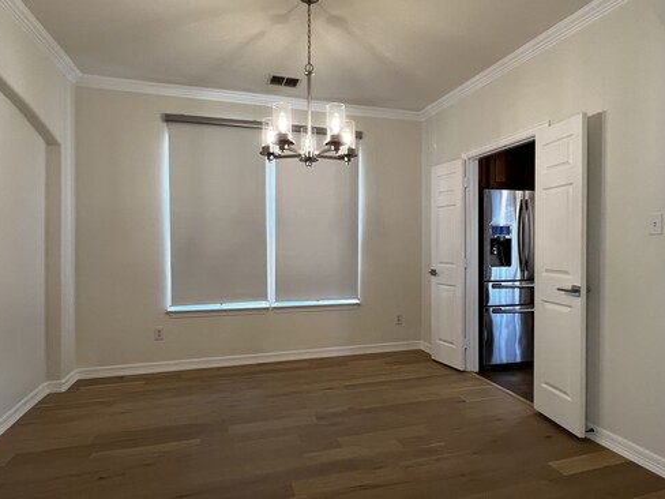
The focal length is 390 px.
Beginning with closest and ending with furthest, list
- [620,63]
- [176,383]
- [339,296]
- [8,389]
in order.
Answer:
[620,63]
[8,389]
[176,383]
[339,296]

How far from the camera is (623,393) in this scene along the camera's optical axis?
7.84 ft

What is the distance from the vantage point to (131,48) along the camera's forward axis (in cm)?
328

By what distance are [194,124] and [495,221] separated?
3.29 metres

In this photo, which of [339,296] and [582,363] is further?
[339,296]

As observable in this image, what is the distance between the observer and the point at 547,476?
2.17 m

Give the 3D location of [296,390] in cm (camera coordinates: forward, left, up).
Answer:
(349, 32, -125)

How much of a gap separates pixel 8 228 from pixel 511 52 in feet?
13.5

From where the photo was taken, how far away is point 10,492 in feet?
6.93

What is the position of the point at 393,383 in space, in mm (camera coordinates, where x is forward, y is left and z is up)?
(3640, -571, -1254)

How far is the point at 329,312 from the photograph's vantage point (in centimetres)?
454

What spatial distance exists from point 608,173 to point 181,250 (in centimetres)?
373

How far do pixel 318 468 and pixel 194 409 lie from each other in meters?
1.31

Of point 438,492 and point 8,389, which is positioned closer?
point 438,492

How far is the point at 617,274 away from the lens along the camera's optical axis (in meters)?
2.43

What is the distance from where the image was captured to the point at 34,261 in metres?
3.29

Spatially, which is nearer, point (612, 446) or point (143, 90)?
point (612, 446)

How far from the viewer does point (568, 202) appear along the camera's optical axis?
104 inches

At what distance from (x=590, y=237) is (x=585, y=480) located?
1.49 m

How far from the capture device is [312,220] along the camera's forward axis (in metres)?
4.46

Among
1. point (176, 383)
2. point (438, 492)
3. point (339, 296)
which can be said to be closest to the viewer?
point (438, 492)

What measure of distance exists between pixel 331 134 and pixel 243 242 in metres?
2.17

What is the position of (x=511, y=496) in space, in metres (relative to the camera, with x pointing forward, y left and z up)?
(2.00, -0.93, -1.28)
